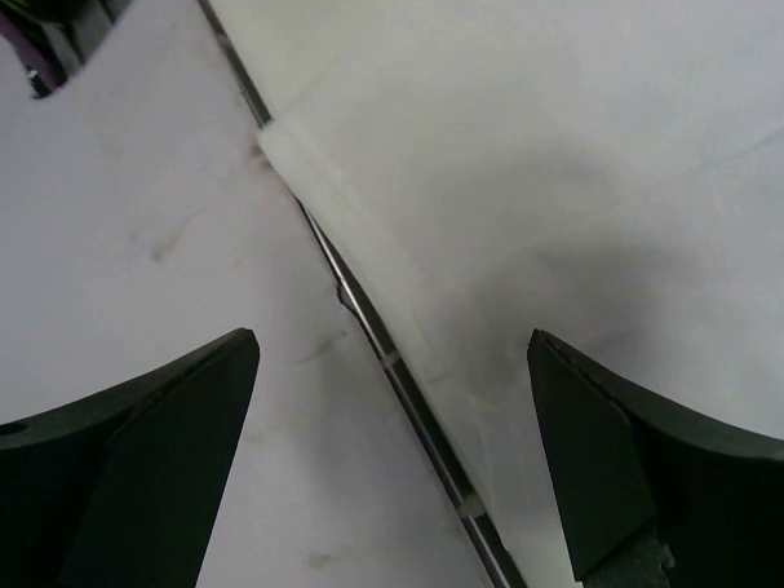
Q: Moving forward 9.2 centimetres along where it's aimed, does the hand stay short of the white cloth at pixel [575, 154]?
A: no
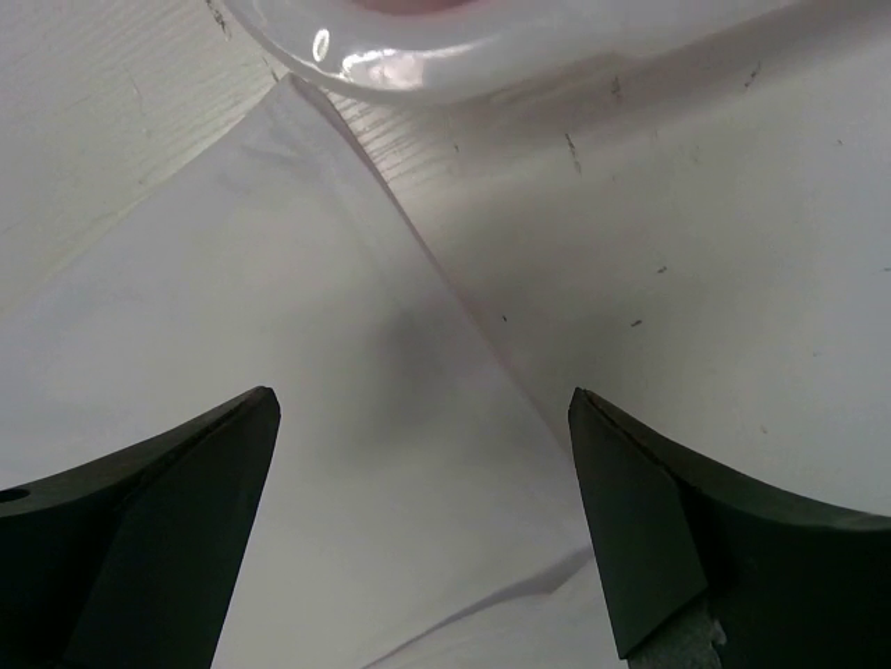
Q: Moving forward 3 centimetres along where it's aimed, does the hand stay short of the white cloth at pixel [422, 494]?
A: no
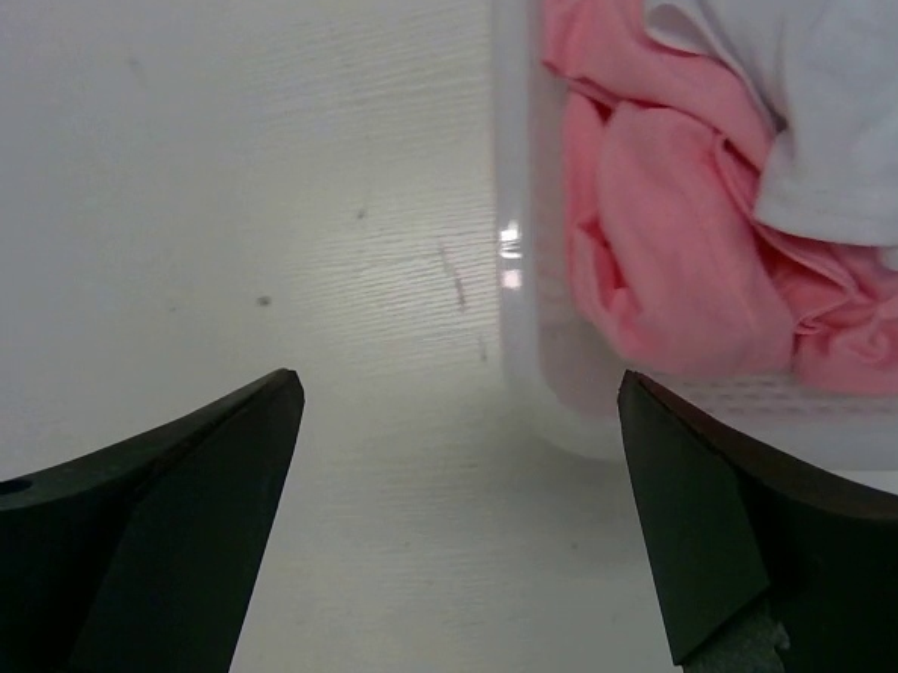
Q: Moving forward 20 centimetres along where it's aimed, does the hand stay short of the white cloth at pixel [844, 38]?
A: no
